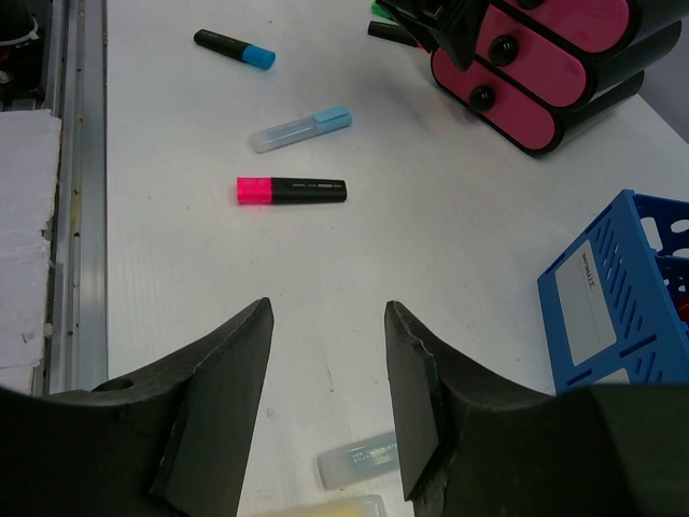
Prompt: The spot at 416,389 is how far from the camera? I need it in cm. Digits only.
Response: 9.0

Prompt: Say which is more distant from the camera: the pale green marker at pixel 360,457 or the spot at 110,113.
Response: spot at 110,113

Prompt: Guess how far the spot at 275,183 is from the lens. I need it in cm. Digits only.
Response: 39.9

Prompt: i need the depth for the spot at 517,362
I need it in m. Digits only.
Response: 0.348

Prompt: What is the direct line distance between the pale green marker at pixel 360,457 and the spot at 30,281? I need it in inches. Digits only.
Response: 11.3

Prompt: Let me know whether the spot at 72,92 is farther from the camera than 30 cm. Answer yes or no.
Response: yes

